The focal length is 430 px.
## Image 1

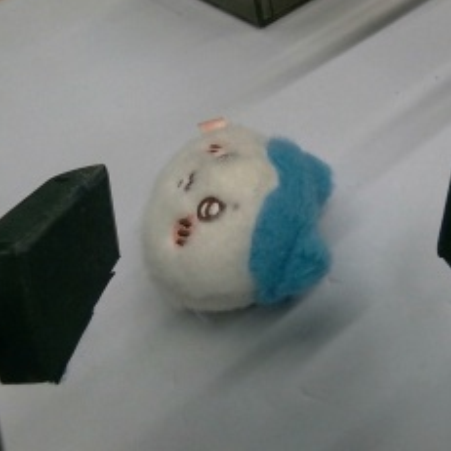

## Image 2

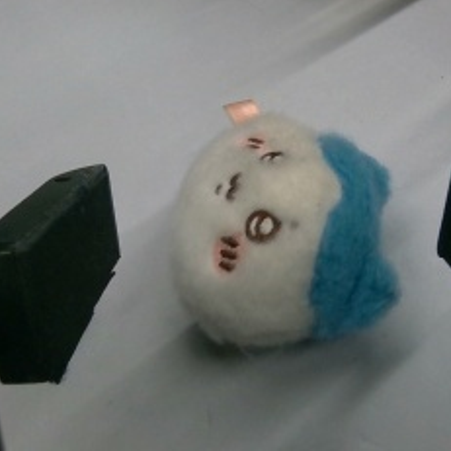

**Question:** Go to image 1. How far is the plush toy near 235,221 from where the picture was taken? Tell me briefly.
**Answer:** Somewhere near 0.115 metres.

